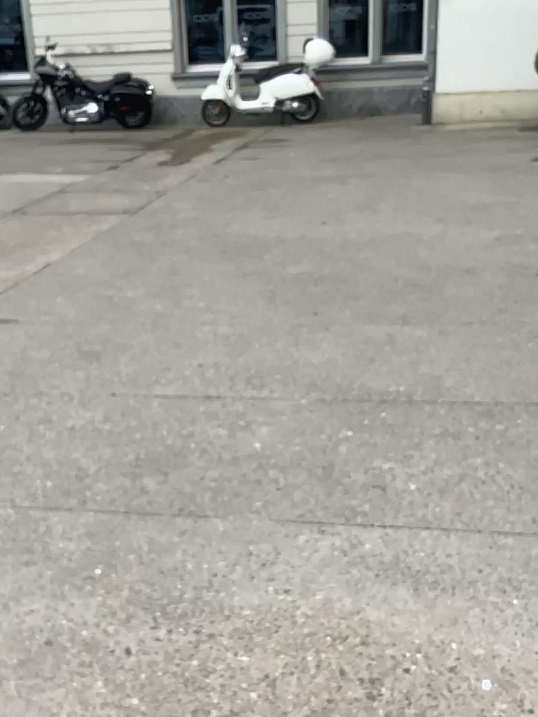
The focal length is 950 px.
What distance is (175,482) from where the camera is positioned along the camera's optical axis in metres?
3.44

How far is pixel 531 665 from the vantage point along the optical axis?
7.72ft

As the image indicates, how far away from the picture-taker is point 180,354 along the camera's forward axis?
4810mm

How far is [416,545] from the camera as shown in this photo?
116 inches

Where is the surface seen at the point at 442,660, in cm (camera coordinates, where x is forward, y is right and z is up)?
(239, 44, -77)

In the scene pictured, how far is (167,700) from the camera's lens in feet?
7.50

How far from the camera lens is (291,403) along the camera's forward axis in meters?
4.14

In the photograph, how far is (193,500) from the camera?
10.8ft

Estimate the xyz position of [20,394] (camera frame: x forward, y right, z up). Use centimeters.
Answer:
(438, -116, -17)

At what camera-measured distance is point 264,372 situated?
14.8 ft

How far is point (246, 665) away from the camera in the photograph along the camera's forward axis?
2.41 metres

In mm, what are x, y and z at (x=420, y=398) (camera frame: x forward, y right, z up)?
(4120, 651, -175)
